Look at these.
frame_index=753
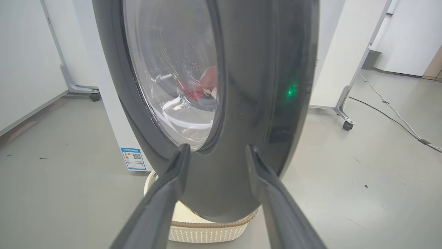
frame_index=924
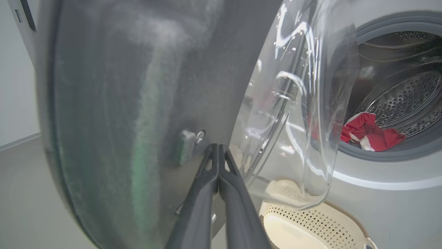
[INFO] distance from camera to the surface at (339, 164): 0.474 m
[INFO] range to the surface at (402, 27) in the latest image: 0.301 m
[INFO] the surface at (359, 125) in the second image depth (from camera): 0.471 m
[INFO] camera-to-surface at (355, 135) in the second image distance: 0.462 m
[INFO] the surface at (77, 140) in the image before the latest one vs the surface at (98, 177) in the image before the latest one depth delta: 0.158 m
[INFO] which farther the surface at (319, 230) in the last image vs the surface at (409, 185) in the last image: the surface at (319, 230) in the last image
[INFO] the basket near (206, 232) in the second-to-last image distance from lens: 0.383 m
